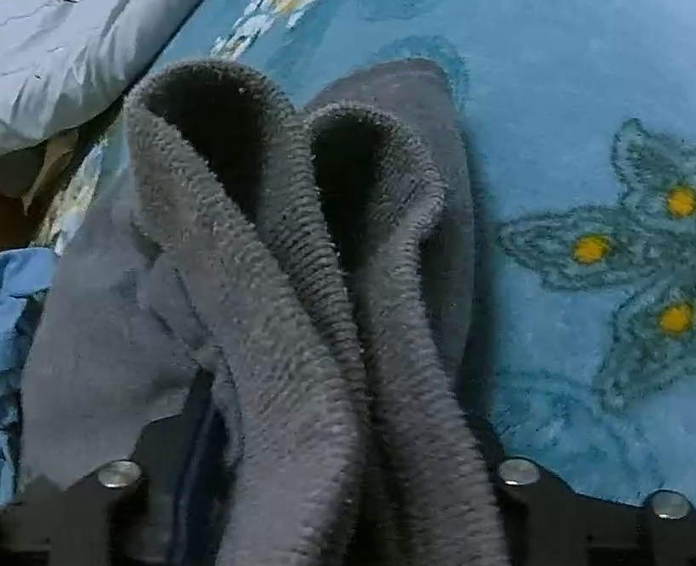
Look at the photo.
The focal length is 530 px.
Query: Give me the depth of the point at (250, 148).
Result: 10 cm
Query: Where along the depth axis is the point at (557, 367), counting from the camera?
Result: 11 cm
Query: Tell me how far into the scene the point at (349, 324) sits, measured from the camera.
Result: 9 cm
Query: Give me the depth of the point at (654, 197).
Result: 10 cm
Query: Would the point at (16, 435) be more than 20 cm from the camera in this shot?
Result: yes
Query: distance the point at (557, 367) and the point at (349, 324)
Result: 5 cm
